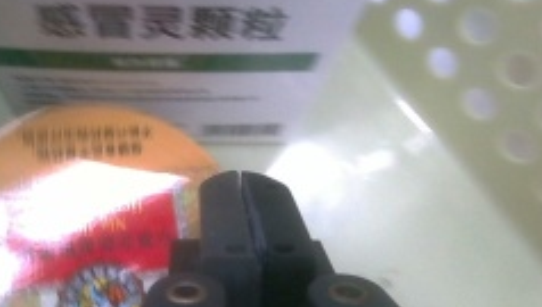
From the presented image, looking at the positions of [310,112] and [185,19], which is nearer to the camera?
[185,19]

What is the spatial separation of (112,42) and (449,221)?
109 millimetres

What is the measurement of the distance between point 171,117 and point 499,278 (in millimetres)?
103

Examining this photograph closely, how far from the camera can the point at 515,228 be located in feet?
0.502

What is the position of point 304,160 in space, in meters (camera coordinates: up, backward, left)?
(-0.002, -0.152, -0.009)

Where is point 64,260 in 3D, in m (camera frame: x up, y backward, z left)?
(-0.023, -0.102, 0.045)

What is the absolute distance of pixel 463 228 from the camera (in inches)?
6.04

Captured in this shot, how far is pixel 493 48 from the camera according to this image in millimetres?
135

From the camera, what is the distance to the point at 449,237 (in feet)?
0.497

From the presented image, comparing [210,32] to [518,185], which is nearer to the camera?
[210,32]

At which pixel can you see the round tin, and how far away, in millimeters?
(51, 253), 101 millimeters

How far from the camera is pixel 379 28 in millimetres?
161

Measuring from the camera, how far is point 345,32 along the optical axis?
0.348 feet

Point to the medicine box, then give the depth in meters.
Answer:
[165, 23], 0.094 meters

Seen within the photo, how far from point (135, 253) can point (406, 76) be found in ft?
0.330

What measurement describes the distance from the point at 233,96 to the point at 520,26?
69 mm

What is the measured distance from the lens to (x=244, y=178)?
0.327 feet

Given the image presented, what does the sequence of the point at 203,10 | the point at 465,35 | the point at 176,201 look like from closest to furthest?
the point at 203,10 < the point at 176,201 < the point at 465,35

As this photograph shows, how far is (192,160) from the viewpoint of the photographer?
0.382ft
